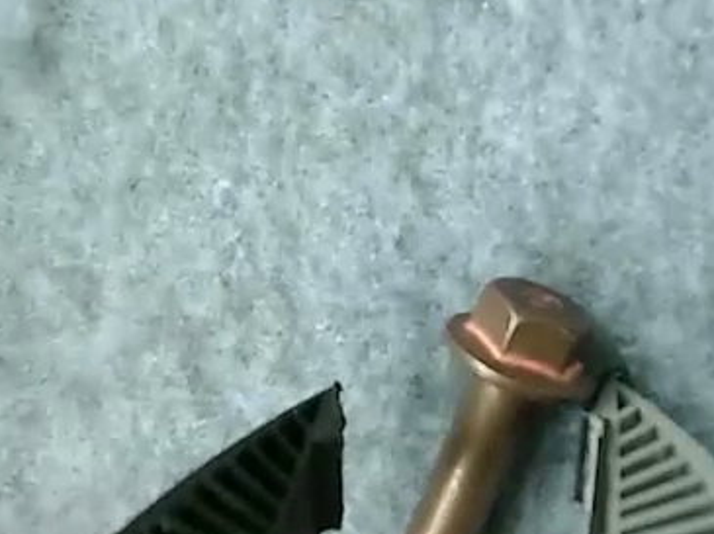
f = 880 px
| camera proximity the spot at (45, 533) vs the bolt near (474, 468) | bolt near (474, 468) |
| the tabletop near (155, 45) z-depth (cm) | 13.1 |
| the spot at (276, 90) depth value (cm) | 12.7 |
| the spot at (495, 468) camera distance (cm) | 11.8 |
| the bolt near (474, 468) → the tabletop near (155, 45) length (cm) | 7.5 |
